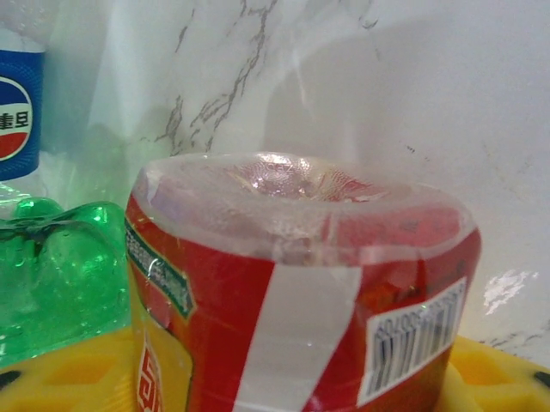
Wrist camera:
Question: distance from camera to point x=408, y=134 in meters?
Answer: About 0.089 m.

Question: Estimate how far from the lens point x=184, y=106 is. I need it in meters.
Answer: About 0.110 m.

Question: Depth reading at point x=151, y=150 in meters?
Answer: About 0.117 m.

